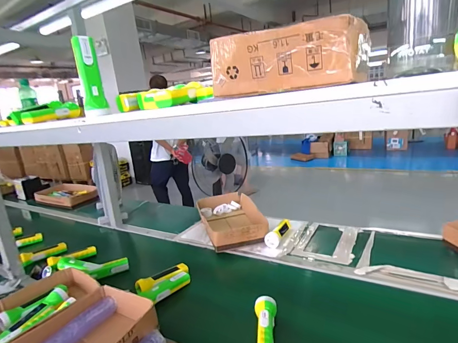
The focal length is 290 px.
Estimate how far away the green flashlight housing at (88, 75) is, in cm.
60.7
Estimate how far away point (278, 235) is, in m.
1.070
